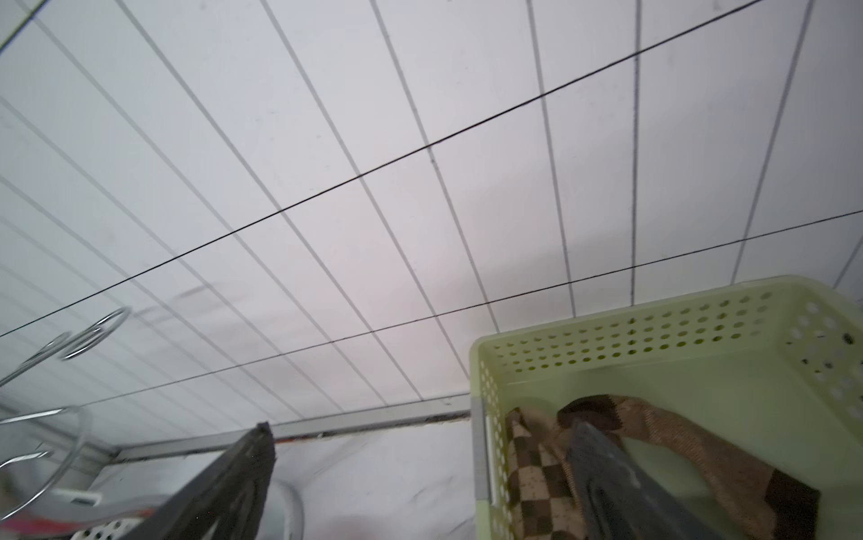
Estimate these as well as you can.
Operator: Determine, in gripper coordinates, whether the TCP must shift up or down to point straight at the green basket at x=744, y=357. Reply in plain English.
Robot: To aim directly at the green basket at x=744, y=357, the end effector must shift, in its own frame, down.
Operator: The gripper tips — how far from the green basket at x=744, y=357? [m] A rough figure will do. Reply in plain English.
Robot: Right now, the green basket at x=744, y=357 is 0.38 m from the gripper tips.
